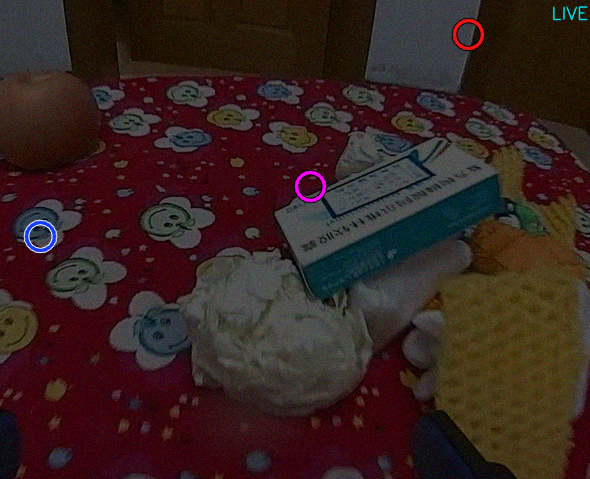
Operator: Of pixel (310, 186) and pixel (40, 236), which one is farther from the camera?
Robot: pixel (310, 186)
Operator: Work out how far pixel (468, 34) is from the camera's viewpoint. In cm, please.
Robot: 140.7
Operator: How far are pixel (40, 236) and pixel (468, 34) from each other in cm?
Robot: 155.5
